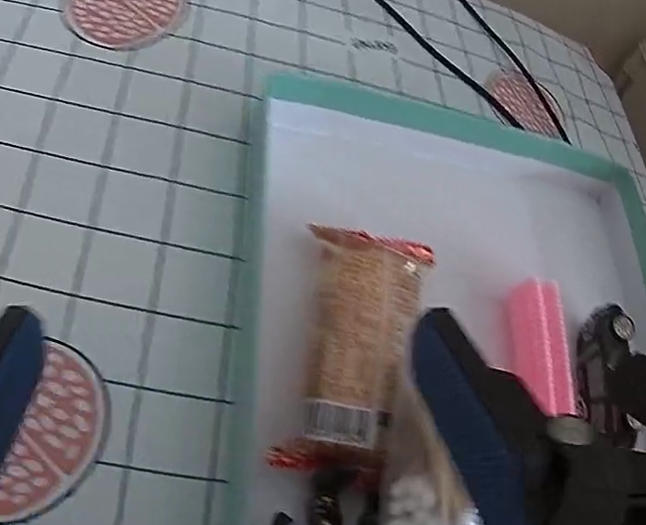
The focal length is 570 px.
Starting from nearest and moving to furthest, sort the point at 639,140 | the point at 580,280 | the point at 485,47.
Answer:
the point at 580,280, the point at 485,47, the point at 639,140

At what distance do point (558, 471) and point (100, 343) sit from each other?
0.161 meters

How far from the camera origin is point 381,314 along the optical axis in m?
0.208

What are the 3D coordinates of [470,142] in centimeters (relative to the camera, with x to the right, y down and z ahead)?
(7.6, -5.8, 28.1)

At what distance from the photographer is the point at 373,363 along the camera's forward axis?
0.648 feet

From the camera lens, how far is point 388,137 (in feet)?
0.890

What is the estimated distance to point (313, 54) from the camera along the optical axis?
0.298m

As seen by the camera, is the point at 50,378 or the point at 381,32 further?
the point at 381,32

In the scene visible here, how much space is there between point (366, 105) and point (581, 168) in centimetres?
14.5

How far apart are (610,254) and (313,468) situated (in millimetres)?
226

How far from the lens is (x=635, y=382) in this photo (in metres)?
0.167

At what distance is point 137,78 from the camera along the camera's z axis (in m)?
0.246

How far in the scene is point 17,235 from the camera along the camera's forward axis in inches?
7.62

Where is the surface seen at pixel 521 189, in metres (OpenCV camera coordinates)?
(0.111, -0.037, 0.304)

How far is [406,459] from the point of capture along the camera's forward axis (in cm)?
17.4

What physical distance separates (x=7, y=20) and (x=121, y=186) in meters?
0.112

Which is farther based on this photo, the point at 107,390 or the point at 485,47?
the point at 485,47

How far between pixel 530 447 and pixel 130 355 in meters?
0.152

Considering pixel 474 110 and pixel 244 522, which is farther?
pixel 474 110

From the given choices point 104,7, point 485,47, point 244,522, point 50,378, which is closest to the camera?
point 244,522

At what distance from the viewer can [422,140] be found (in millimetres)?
275

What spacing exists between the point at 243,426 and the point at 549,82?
0.330 meters

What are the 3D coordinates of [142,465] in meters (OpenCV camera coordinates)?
(-0.058, 0.071, 0.180)
